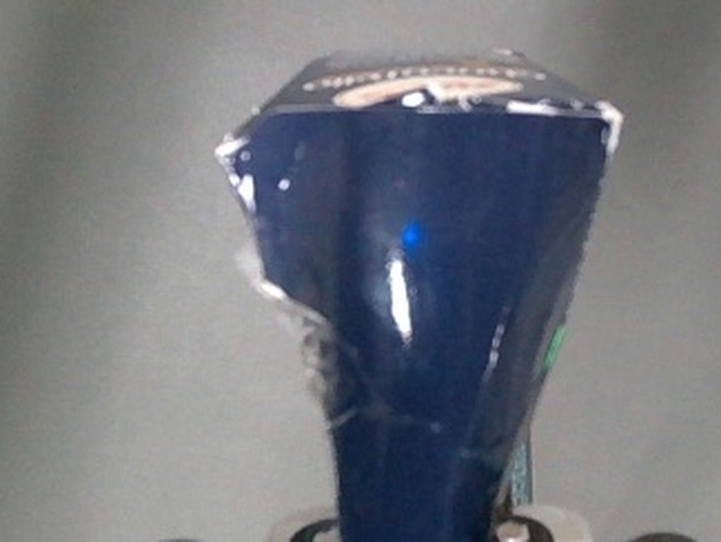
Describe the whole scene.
A dark blue, shiny box with scuffed, whitish corners fills the middle of the view, and its left side looks torn or crumpled. Its far face has some pale lettering and a tan patch. Behind it is a plain, blurry grey surface, and parts of what looks like the gripper show at the bottom edge.
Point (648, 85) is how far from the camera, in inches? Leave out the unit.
19
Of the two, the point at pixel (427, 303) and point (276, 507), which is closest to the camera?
point at pixel (427, 303)
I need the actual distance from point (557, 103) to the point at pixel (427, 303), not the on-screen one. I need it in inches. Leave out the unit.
1
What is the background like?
A plain grey surface
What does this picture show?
A worn dark blue box is seen up close, standing out against a plain grey background.
